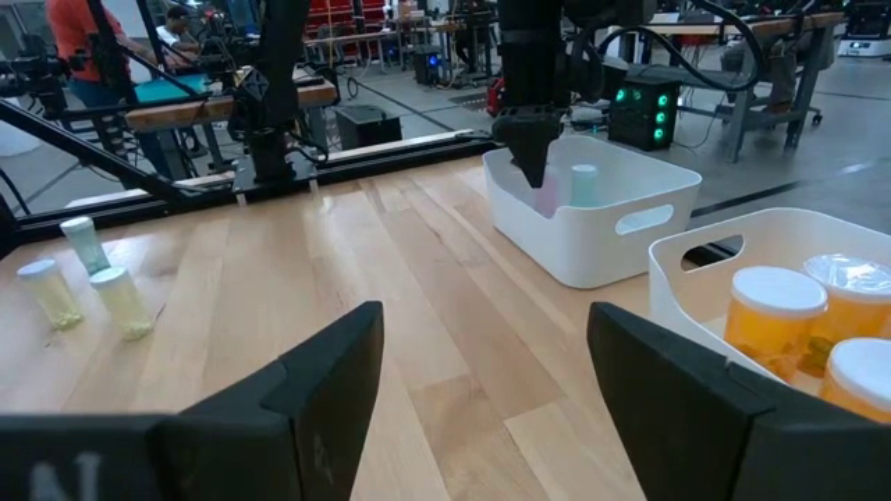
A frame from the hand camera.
Question: how should u move the fingers to reach the round white cap at pixel <861, 355> (side, height, depth)
Use a full sentence.
Answer: The displacement from the fingertips to the round white cap at pixel <861, 355> in the end-effector frame is 19.0 cm right, 6.7 cm down and 8.9 cm forward.

Question: Check the distance from my fingertips to the white bin at pixel <586, 244>. Use a full sentence.
Answer: The gap between the jaw tips and the white bin at pixel <586, 244> is about 28.4 cm.

